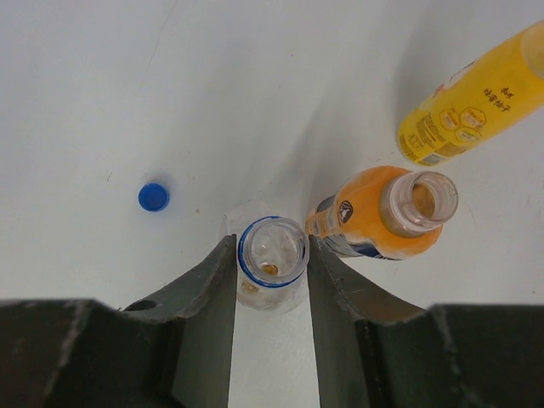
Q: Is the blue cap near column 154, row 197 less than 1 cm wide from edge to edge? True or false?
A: false
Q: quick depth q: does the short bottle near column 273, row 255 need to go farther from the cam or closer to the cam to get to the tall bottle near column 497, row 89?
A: farther
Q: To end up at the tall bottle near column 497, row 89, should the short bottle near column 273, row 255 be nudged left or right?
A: right
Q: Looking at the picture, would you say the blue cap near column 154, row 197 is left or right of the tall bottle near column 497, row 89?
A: left
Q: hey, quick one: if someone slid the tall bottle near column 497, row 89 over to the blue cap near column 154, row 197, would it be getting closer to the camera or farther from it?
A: farther
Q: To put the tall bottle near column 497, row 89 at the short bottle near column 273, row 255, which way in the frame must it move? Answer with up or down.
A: down
